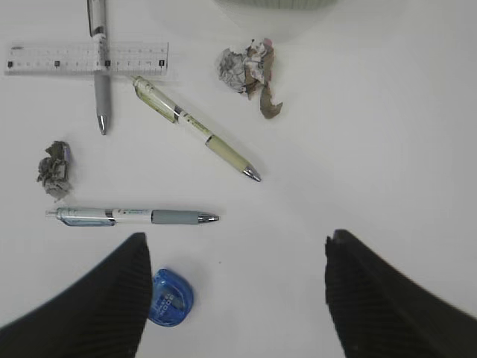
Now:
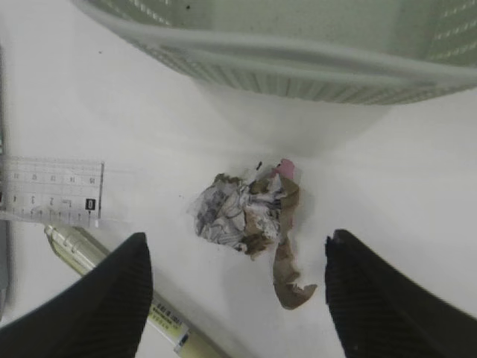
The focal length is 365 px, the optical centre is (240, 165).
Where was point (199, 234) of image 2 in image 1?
[220, 76]
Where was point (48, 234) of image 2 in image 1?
[135, 85]
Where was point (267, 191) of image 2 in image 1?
[257, 52]
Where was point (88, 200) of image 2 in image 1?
[160, 61]
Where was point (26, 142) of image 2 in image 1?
[119, 37]
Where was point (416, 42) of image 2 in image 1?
out of view
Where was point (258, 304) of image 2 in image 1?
[252, 123]
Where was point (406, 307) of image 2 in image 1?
on the gripper
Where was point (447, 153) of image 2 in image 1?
[356, 38]
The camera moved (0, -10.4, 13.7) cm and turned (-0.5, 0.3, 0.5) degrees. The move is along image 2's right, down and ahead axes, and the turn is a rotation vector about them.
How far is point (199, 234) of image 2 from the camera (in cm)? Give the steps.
Match in image 1: (220, 76)
Lens distortion: small
With the camera's turn undone = (220, 76) rotated by (0.5, -0.3, -0.5) degrees = (217, 73)
Parallax in y = 73 - 234 = -161 px
Pixels from centre = 73 - 165 = -92 px
Depth = (focal length * move down - pixels from centre * move ahead) / parallax = (365 * (-10.4) - (-92) * 13.7) / (-161) = (-3796 - (-1260.4)) / (-161) = -2535.6 / (-161) = 15.7 cm
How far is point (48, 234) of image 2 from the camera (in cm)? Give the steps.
Match in image 1: (135, 85)
Lens distortion: small
With the camera's turn undone = (135, 85) rotated by (0.5, -0.3, -0.5) degrees = (132, 82)
Parallax in y = 82 - 234 = -152 px
Pixels from centre = 82 - 165 = -83 px
Depth = (focal length * move down - pixels from centre * move ahead) / parallax = (365 * (-10.4) - (-83) * 13.7) / (-152) = (-3796 - (-1137.1)) / (-152) = -2658.9 / (-152) = 17.5 cm
